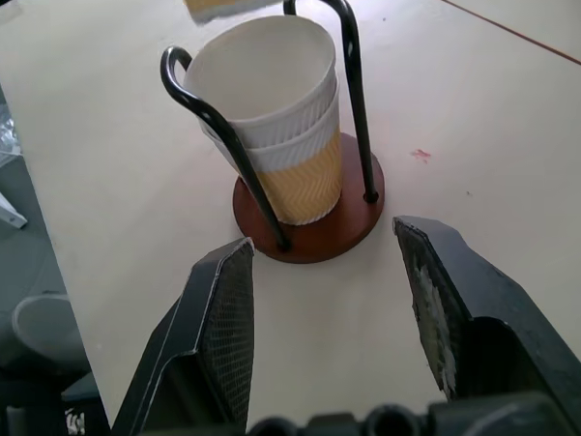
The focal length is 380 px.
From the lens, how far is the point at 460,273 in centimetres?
6.8

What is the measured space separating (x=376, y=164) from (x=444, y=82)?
0.096 m

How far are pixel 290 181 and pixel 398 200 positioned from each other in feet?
0.266

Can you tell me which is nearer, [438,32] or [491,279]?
[491,279]

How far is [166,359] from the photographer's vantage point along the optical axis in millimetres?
61

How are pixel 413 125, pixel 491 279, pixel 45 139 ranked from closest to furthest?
1. pixel 491 279
2. pixel 413 125
3. pixel 45 139

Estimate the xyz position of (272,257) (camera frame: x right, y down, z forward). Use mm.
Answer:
(-12, 25, 240)

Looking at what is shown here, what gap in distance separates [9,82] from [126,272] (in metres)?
0.320

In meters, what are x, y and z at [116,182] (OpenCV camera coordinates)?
(-0.144, -0.030, 0.315)

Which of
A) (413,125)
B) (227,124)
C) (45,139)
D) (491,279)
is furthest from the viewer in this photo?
(45,139)

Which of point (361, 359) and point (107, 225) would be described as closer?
point (361, 359)

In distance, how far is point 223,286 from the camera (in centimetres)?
7.7

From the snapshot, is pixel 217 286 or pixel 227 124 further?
pixel 227 124

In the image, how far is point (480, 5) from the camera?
325 millimetres

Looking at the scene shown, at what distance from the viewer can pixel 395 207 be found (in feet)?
0.795

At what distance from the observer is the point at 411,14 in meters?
0.339

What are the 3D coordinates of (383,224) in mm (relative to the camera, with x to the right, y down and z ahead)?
(58, 4, 240)

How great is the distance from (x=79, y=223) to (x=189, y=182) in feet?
0.310

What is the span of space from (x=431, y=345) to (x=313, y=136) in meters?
0.125

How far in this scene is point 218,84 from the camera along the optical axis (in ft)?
0.604

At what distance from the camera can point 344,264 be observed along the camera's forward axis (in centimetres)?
23.2

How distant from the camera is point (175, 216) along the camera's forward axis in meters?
0.284

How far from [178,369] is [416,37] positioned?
33.9 cm
